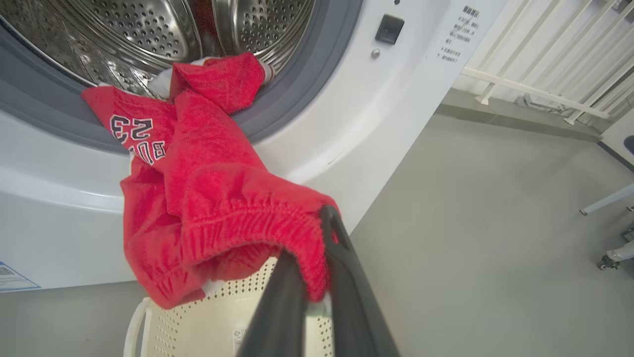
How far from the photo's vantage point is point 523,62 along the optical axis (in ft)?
4.499

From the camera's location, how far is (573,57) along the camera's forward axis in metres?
1.373

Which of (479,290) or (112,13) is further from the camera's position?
(479,290)

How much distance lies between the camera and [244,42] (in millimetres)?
473

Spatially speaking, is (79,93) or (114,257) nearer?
(79,93)

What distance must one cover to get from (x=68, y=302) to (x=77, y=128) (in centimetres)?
34.7

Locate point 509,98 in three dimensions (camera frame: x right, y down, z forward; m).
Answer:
(1.261, -0.491, 1.550)

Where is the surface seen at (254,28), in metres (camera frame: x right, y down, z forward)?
(-0.122, -0.281, 0.462)

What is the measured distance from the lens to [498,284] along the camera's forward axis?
0.620 m

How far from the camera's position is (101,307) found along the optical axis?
37.5cm

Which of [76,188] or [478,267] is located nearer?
[76,188]

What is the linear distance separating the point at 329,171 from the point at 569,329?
80.1cm

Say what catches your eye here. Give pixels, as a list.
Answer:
- wheeled frame leg (611,258)
- clothes (212,198)

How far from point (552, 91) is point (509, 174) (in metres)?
1.053

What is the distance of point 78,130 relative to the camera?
21.2 centimetres

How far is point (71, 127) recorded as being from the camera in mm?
208

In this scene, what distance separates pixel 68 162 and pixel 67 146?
0.021 metres

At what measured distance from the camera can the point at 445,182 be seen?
2.839ft
